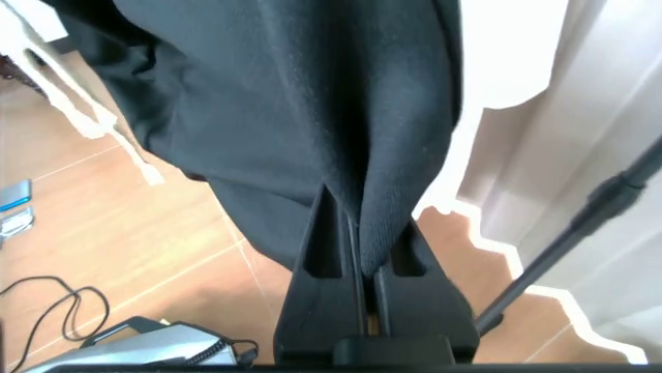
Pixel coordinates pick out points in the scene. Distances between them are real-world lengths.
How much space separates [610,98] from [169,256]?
1.337 m

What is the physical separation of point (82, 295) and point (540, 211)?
4.996 ft

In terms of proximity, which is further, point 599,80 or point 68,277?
point 68,277

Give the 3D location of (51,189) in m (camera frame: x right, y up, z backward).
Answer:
(-1.197, -0.017, -1.401)

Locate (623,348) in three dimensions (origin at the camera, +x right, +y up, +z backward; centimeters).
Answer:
(85.0, -47.4, -95.3)

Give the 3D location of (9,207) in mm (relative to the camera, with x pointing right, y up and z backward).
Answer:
(-1320, -94, -1343)

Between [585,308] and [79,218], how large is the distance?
1843 mm

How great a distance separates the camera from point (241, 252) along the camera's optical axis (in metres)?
1.180

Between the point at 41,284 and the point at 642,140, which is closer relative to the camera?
the point at 642,140

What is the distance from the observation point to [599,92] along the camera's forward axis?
2.283ft

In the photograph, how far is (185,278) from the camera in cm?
113.0

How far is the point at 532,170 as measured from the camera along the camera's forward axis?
38.07 inches

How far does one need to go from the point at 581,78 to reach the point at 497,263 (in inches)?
24.46

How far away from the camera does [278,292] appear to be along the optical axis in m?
1.093

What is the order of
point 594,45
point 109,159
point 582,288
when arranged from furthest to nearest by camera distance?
point 109,159 > point 582,288 > point 594,45

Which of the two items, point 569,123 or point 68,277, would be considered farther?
point 68,277

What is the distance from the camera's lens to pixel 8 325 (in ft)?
3.435

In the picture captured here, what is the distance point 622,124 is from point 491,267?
564 mm

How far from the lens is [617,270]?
92.5cm

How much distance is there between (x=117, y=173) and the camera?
1.439 meters

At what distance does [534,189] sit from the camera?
0.998 m

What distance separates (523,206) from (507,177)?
0.110 metres

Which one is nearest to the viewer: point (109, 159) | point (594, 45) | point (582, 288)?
point (594, 45)
